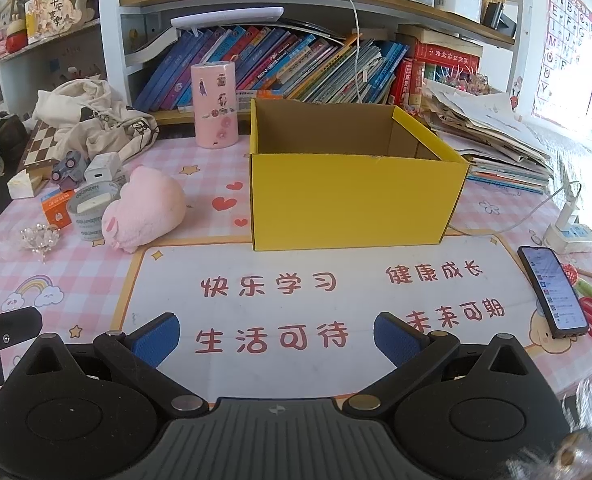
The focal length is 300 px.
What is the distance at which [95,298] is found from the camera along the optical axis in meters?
0.270

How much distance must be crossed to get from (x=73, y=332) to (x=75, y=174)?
24.3 cm

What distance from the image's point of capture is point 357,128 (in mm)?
473

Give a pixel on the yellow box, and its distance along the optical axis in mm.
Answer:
(356, 195), 310 mm

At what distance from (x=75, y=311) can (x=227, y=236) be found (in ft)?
0.663

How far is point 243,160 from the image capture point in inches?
20.33

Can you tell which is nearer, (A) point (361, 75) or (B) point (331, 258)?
(B) point (331, 258)

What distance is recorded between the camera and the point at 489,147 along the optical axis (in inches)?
20.24

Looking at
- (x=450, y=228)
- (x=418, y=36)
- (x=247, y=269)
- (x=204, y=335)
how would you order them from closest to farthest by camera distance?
(x=204, y=335) < (x=247, y=269) < (x=450, y=228) < (x=418, y=36)

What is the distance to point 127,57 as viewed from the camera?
1.599ft

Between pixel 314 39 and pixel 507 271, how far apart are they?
1.939 feet

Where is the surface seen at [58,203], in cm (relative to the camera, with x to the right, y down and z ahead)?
(-33.9, -5.4, 33.2)

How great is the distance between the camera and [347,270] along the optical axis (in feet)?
1.082

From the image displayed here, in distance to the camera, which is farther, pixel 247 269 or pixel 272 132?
pixel 272 132

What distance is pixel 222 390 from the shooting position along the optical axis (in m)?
0.216

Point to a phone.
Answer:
(552, 292)

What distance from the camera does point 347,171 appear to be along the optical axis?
0.291 m

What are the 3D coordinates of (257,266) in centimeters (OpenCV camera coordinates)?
(-4.1, 2.9, 32.5)

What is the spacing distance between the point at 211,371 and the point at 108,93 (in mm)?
573
